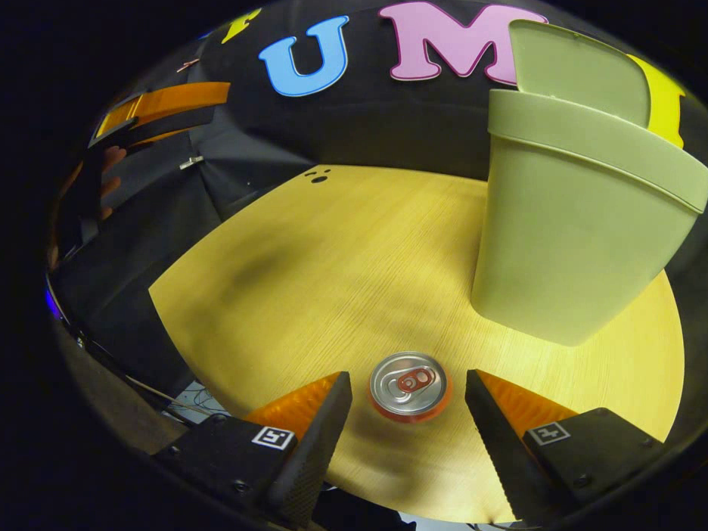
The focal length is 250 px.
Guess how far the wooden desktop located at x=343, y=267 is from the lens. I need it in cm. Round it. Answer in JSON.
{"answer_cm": 39}
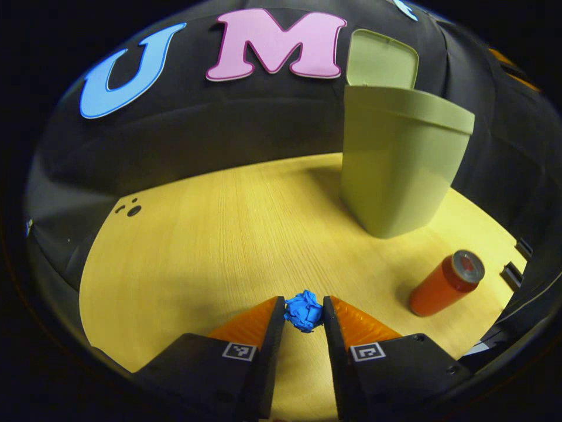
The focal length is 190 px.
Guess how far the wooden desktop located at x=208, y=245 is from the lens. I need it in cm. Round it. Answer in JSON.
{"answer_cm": 31}
